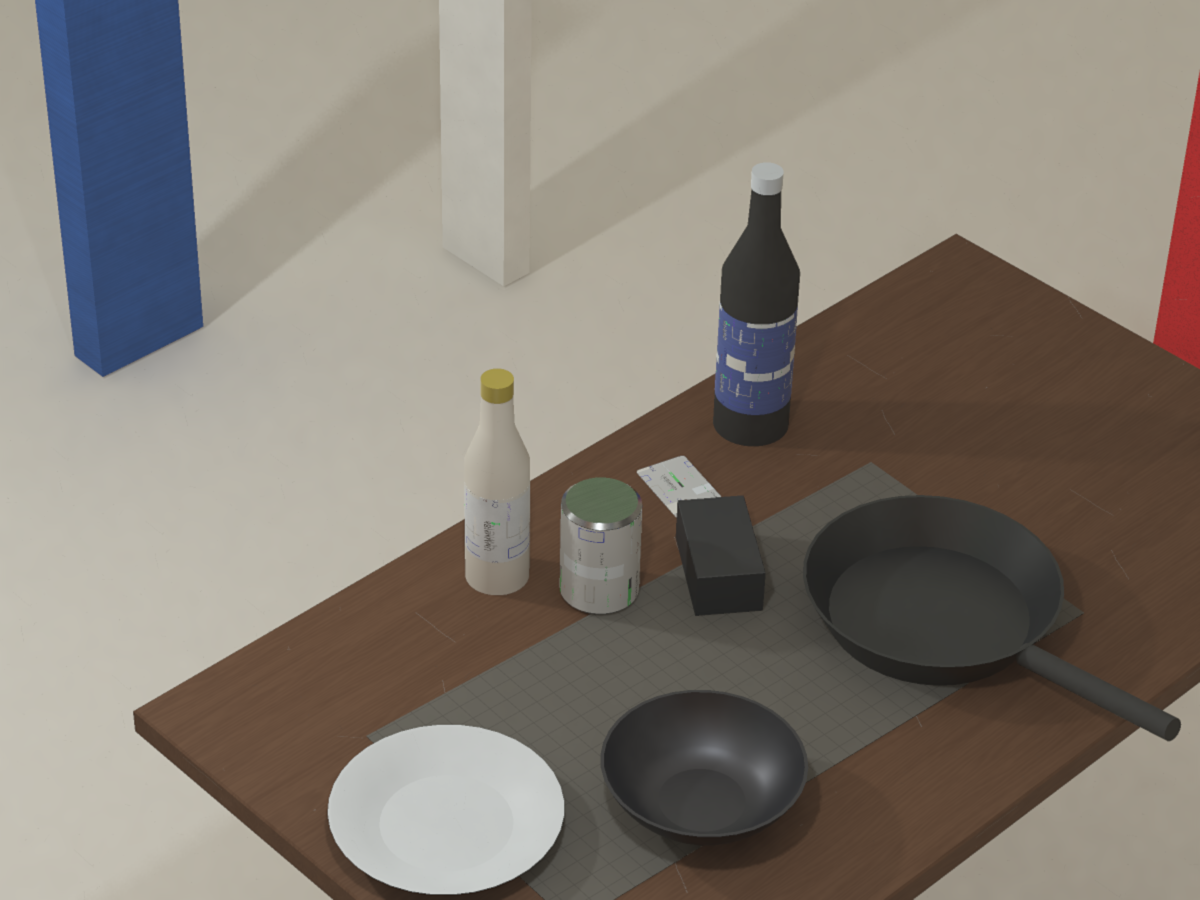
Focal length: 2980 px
How far from the camera would you say the point at (384, 766) is? 2.58 m
How far from the camera would you say the point at (904, 521) is? 2.83 m
How far from the camera would you say the plate at (446, 809) is? 2.55 m
How far from the camera would you say the point at (571, 563) is? 2.73 m
